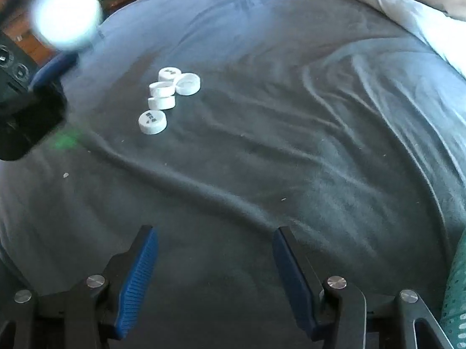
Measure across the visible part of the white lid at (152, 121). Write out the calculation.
Real size ≈ 2.8 cm
Edge pixels: (140, 126), (165, 117)
Size in the image = √((165 − 140)² + (126 − 117)²) = 27 px
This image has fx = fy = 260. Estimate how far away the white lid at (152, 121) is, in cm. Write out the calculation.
Depth = focal length × real size ÷ size in the image = 260 × 2.8 ÷ 27 = 27.0 cm
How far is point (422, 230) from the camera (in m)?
0.168
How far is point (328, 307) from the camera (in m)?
0.066
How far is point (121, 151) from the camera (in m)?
0.256
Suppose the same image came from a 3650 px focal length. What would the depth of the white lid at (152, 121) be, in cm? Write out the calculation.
Depth = focal length × real size ÷ size in the image = 3650 × 2.8 ÷ 27 = 378.5 cm
